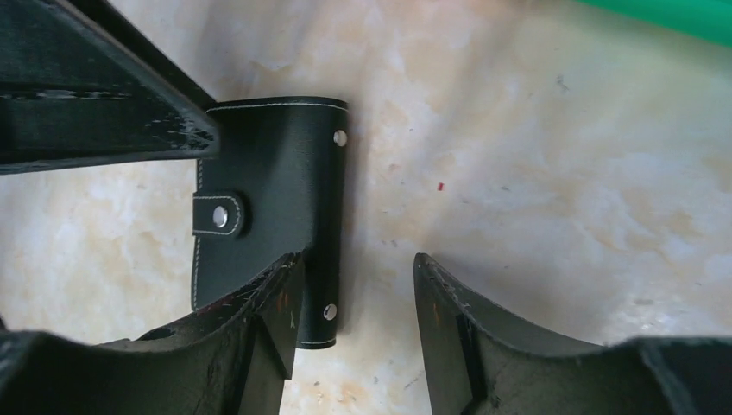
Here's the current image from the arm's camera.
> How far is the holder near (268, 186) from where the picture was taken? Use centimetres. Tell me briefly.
16.2cm from the camera.
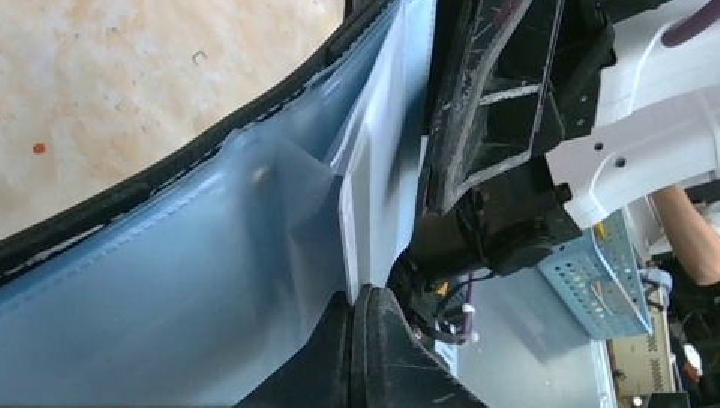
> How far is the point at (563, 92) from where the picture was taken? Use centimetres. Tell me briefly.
32.8cm from the camera.
